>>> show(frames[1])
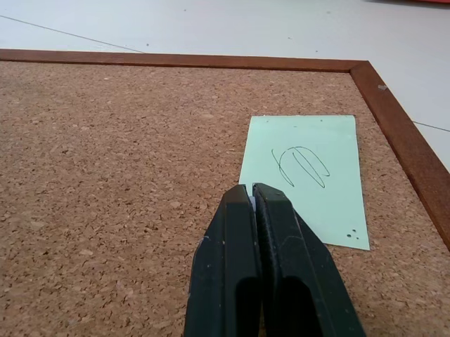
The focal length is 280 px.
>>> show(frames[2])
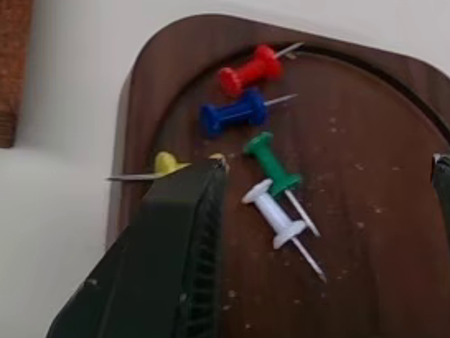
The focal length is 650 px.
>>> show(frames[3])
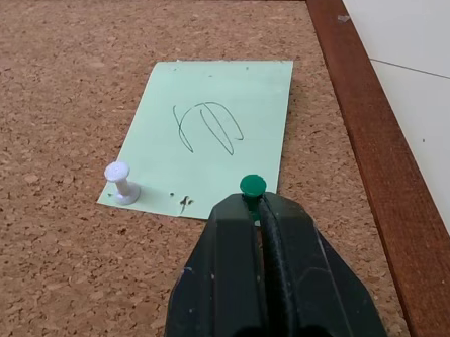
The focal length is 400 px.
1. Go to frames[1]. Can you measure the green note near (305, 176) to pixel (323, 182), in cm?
roughly 0.7 centimeters
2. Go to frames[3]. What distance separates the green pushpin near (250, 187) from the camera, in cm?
roughly 10.1 centimeters
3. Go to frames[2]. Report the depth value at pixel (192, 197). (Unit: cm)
roughly 8.5 centimeters
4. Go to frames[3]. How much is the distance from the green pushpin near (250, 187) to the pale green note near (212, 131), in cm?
roughly 4.1 centimeters
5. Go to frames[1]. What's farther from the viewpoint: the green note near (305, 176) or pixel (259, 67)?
pixel (259, 67)
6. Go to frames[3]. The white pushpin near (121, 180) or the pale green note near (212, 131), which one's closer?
the white pushpin
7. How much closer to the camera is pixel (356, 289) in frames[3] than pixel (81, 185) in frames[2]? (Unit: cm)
6.8 centimeters
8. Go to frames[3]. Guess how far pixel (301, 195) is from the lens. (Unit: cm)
roughly 11.9 centimeters
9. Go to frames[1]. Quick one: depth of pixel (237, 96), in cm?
roughly 17.5 centimeters
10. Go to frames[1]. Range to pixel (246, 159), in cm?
roughly 12.9 centimeters
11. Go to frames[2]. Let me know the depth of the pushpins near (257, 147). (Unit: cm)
roughly 14.6 centimeters
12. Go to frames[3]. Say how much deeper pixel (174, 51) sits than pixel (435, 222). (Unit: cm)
roughly 6.3 centimeters
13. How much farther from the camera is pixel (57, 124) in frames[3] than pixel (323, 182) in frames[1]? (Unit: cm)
2.2 centimeters
